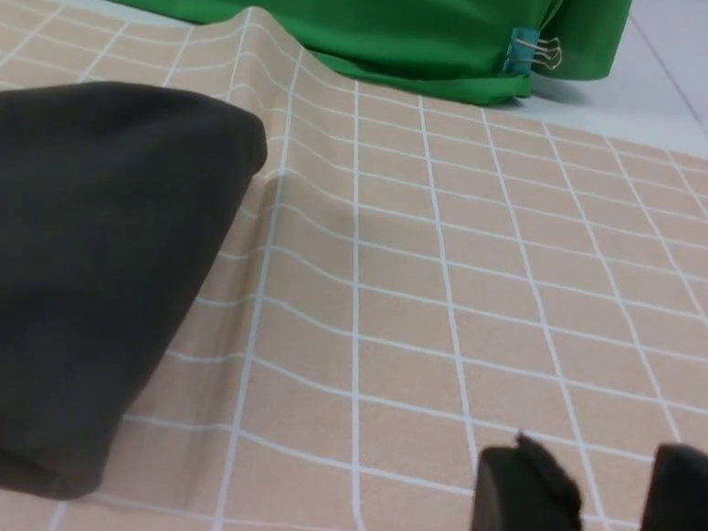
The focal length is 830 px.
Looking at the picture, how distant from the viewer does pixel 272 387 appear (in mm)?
341

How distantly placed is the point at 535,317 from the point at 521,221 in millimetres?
101

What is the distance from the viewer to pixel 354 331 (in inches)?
15.26

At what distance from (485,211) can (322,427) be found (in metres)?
0.233

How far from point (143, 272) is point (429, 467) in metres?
0.139

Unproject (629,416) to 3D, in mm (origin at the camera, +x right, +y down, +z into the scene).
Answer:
(125, 69, 390)

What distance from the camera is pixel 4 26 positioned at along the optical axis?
559mm

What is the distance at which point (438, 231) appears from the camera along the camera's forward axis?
1.581 feet

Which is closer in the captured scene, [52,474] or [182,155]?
[52,474]

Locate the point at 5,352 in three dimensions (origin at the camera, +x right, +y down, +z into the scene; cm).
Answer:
(-12.6, 3.1, 29.1)

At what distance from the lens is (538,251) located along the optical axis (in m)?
0.494

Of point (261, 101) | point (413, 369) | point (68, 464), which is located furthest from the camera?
point (261, 101)

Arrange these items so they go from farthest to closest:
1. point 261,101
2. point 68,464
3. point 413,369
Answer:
1. point 261,101
2. point 413,369
3. point 68,464

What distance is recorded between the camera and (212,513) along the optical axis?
28.2 centimetres

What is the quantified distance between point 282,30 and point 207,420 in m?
0.394

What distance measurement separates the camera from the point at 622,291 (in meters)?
0.482

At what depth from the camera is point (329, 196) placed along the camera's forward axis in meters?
0.485

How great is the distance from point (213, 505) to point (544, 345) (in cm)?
20.0

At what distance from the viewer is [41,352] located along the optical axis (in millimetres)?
295

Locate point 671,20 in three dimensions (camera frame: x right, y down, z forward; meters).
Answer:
(0.375, -0.291, 1.035)

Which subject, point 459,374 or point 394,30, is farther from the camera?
point 394,30

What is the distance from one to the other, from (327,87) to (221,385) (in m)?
0.337

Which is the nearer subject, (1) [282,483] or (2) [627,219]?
(1) [282,483]
